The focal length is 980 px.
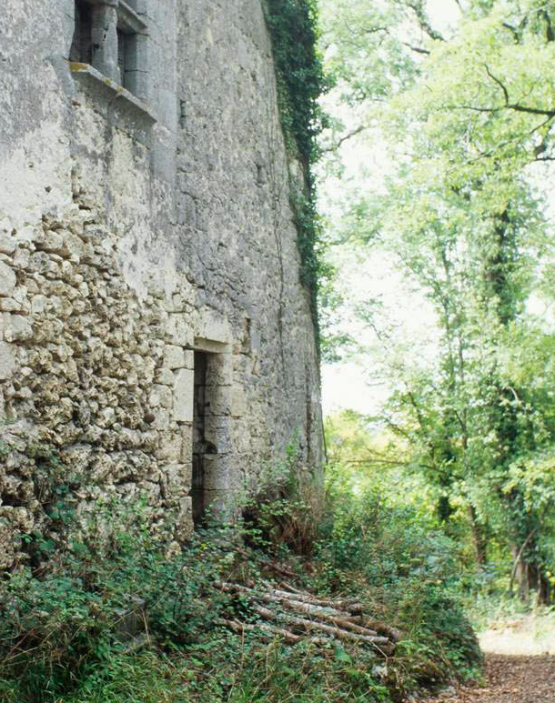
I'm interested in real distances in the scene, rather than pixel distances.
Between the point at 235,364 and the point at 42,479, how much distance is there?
11.4 ft

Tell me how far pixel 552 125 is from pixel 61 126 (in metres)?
10.6

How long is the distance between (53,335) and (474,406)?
13.2 meters

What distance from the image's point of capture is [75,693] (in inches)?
194

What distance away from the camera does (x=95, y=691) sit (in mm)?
4934

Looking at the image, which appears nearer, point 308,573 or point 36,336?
point 36,336

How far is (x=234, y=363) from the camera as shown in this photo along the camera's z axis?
8.95 m

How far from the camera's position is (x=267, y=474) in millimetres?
9469

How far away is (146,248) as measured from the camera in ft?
23.5

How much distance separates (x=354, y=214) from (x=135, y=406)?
15.1 meters

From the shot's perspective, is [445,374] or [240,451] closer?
[240,451]

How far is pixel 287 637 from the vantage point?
21.9 ft

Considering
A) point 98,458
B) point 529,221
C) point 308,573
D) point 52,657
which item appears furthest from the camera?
point 529,221

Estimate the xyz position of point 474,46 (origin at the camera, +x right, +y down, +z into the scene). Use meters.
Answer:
(2.83, -4.39, 13.93)

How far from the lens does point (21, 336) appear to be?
5572 mm

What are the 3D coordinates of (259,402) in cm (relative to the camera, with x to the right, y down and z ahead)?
(-18, 49, 956)

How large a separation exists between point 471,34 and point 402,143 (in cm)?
364

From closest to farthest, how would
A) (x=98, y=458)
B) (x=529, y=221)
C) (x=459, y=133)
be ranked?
(x=98, y=458)
(x=459, y=133)
(x=529, y=221)

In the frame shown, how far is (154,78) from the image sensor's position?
7.53 meters

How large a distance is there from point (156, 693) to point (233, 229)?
501 cm

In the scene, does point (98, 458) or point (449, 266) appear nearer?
point (98, 458)

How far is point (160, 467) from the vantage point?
725 cm

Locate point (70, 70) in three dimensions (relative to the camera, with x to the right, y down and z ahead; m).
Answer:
(-1.34, -1.82, 6.18)
